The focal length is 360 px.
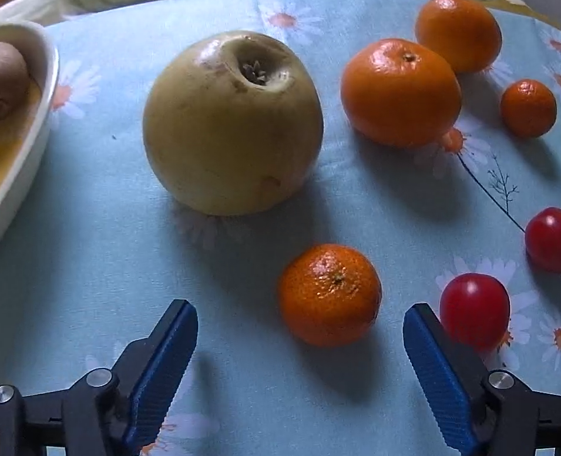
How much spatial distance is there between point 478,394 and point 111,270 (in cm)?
13.7

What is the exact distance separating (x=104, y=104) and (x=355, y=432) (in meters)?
0.199

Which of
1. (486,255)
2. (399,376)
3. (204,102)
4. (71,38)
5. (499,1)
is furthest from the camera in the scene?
(499,1)

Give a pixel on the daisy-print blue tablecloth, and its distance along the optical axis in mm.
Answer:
[246,442], 115 mm

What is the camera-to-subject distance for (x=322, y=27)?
0.215m

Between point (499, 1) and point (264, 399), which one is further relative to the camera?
point (499, 1)

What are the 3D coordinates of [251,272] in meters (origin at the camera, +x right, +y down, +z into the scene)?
(-0.012, 0.018, 0.143)

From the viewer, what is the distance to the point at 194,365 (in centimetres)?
12.6

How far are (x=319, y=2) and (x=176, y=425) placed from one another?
0.273 meters

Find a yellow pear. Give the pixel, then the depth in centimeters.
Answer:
[232,123], 10.7 centimeters

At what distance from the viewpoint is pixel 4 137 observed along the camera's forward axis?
15.4cm

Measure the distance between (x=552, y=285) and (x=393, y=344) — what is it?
0.320 ft

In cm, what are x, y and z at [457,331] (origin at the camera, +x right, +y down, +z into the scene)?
(6.6, 3.9, 12.0)

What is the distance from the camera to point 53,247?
141 mm

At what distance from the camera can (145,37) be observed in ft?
0.660

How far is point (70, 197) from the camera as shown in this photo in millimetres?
151

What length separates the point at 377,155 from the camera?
172 mm

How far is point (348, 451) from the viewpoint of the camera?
0.116 meters

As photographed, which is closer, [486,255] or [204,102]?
[204,102]
